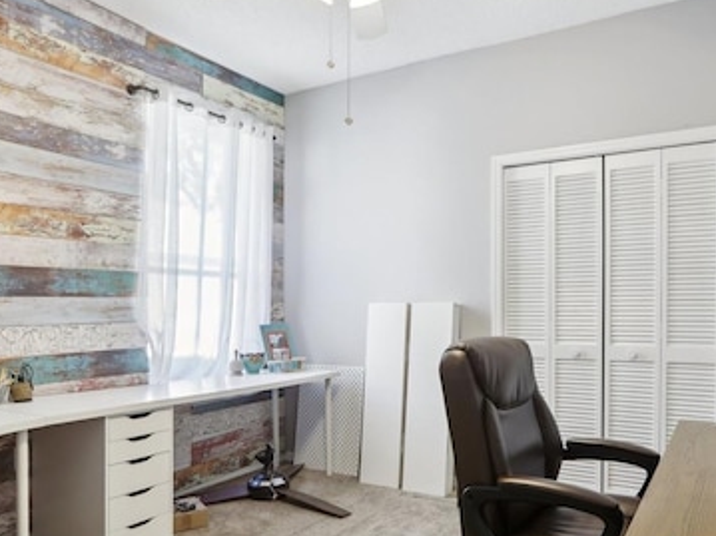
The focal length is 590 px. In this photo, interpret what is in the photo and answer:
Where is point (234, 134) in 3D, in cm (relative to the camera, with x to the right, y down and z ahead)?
(-79, -86, 400)

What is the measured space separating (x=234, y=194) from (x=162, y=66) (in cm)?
84

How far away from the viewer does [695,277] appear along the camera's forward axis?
3.00 m

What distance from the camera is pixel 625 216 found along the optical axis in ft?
10.6

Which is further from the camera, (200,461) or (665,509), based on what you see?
(200,461)

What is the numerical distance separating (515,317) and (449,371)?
2.02m

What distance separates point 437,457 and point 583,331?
1.16 m

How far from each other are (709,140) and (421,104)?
1.74 metres

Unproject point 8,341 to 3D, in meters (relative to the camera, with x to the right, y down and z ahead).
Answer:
(-1.63, 0.36, 2.88)

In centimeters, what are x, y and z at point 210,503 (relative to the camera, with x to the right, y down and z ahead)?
(-84, 136, 337)

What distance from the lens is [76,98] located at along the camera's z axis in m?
3.23

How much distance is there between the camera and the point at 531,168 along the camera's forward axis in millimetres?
3549

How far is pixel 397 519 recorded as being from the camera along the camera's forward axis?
10.2ft

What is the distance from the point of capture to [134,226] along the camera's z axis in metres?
3.49

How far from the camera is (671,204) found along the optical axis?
10.1 feet

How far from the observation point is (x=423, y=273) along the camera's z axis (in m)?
3.89

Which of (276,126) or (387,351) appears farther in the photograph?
(276,126)

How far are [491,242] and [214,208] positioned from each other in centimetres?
176

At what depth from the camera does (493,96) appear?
370cm

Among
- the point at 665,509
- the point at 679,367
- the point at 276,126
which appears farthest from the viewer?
the point at 276,126

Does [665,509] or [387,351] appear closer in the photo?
[665,509]

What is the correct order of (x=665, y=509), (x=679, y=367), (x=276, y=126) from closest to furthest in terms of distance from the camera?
(x=665, y=509)
(x=679, y=367)
(x=276, y=126)

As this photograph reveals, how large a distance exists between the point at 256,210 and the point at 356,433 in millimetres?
1678
